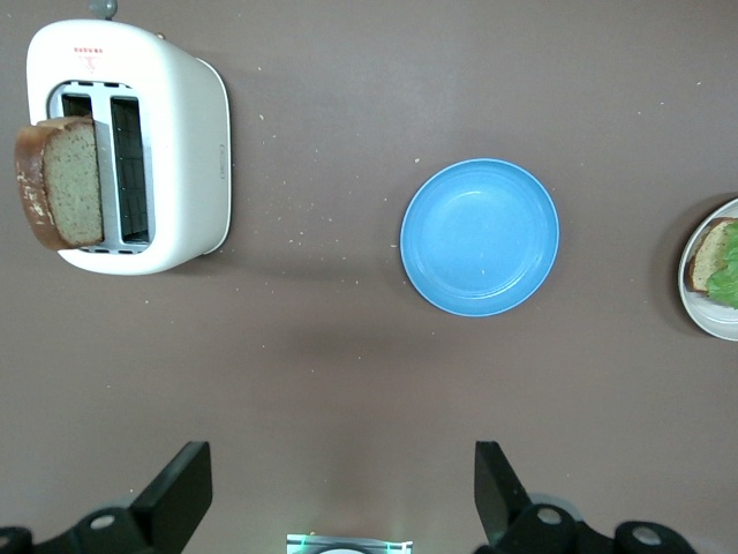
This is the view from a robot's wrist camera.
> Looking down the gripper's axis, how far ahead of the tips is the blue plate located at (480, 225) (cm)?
~41.3 cm
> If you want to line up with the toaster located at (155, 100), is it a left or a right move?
left
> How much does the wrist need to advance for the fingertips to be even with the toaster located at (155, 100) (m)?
~0.239 m
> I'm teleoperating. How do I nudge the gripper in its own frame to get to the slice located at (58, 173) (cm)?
23.7 cm left, 13.1 cm up and 19.5 cm forward
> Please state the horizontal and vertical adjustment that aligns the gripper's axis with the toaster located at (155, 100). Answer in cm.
18.0 cm left and 19.9 cm up
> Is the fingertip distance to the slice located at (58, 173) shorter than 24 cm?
no
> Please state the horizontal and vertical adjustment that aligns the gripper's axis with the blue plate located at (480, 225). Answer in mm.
145 mm right and 98 mm up
